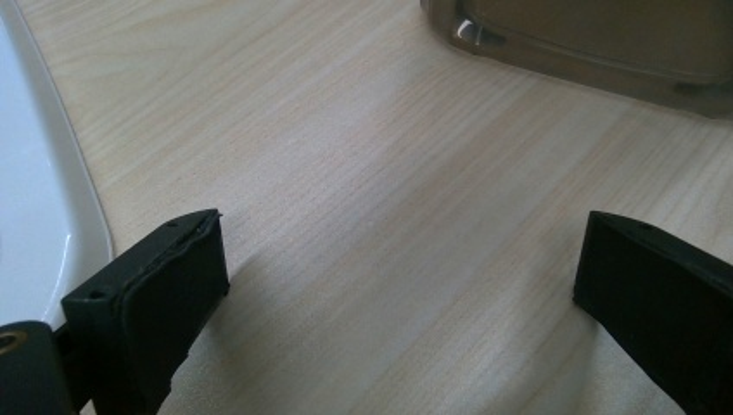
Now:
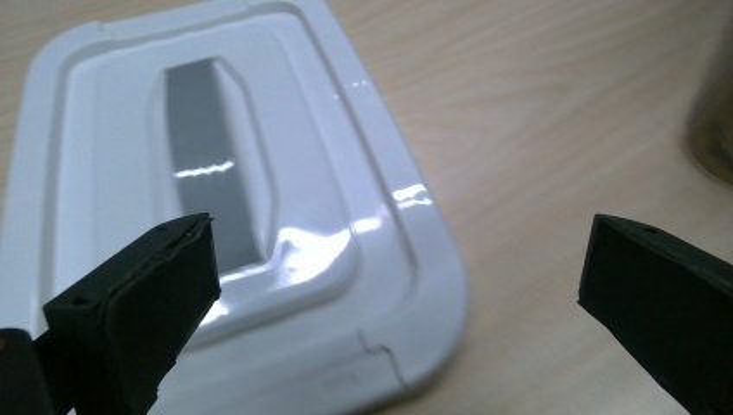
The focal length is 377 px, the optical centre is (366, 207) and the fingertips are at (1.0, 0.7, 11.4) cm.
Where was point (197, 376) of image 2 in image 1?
out of view
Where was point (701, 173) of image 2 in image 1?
[444, 48]
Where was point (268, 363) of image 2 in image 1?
out of view
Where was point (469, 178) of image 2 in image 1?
[145, 115]
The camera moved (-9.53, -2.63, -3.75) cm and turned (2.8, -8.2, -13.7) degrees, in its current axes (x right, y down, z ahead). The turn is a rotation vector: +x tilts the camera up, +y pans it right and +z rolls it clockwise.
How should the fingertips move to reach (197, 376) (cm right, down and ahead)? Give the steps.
Same point in image 1: out of view, so can't triangulate
Depth ≈ 12.9 cm
Right of the camera = (x − centre x) × depth ÷ focal length = (197 − 366) × 12.9 ÷ 377 = -5.8 cm
Down from the camera = (y − centre y) × depth ÷ focal length = (376 − 207) × 12.9 ÷ 377 = 5.8 cm
Offset = (right, down, depth) − fingertips = (-5.8, 5.8, 12.9) − (1.0, 0.7, 11.4) = (-6.8, 5.1, 1.5) cm
Would the fingertips close on that exact spot? no
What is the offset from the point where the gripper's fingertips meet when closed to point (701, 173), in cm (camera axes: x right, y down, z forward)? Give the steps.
Same point in image 1: (444, 48)
Lens distortion: small
Corrected for the turn = (444, 48) rotated by (-2.8, 8.2, 13.7) degrees = (535, 92)
Shift in x = 535 − 701 = -166 px
Pixels from centre = 535 − 366 = 169 px
Depth = (focal length × move right − pixels from centre × move ahead) ÷ shift = (377 × (-9.53) − 169 × (-3.75)) ÷ (-166) = (-3592.81 − (-633.75)) ÷ (-166) = -2959.06 ÷ (-166) = 17.8 cm
Right of the camera ≈ 16.0 cm
Down from the camera ≈ -1.6 cm
Offset = (right, down, depth) − fingertips = (16.0, -1.6, 17.8) − (1.0, 0.7, 11.4) = (15.0, -2.3, 6.4) cm
Would the fingertips close on that exact spot? no
